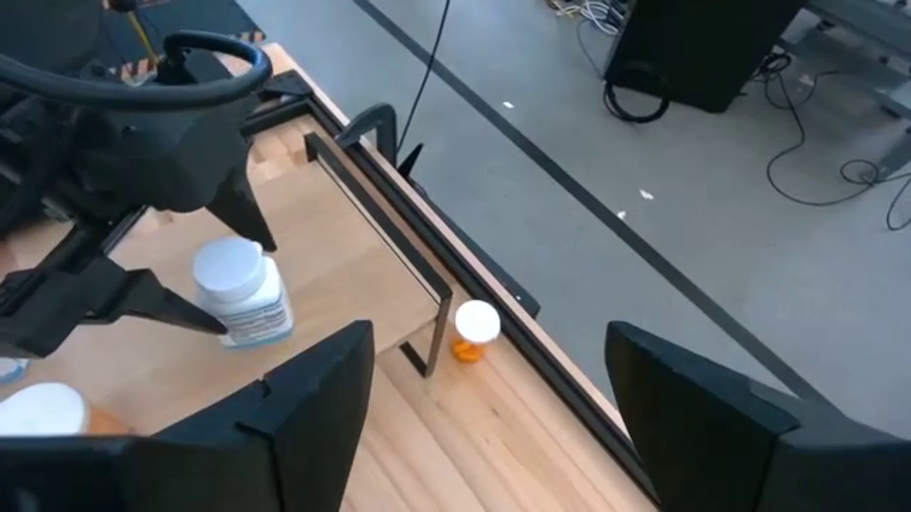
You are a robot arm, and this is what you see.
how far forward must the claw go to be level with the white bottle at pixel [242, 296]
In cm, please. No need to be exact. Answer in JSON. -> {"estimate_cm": 15}
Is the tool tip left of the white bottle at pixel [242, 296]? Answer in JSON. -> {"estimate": false}
